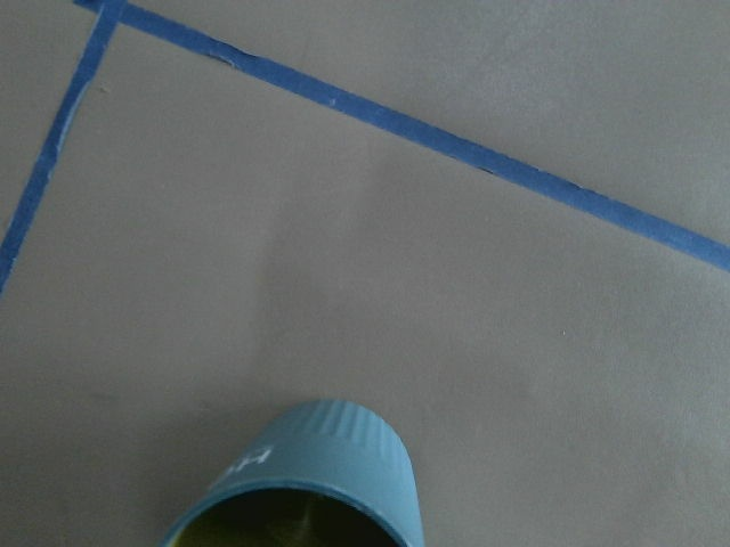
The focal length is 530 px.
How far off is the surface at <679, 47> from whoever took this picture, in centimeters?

About 23.4cm.

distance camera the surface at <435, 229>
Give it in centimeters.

Close to 24.0cm.

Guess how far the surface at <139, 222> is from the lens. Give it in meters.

I'd estimate 0.245m.

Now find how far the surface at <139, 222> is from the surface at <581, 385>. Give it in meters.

~0.216m

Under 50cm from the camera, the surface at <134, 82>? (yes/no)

yes

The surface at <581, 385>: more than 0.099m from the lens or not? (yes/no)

yes

